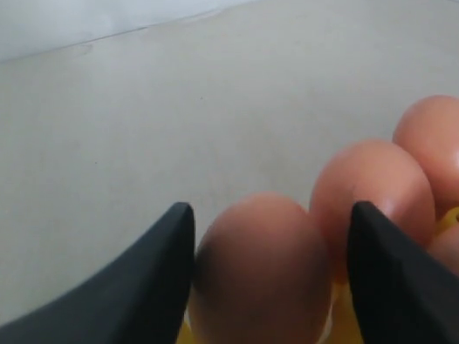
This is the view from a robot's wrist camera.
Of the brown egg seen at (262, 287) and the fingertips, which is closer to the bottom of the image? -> the brown egg seen at (262, 287)
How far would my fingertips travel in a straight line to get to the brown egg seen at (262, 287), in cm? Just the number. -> 1.9
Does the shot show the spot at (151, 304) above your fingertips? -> no
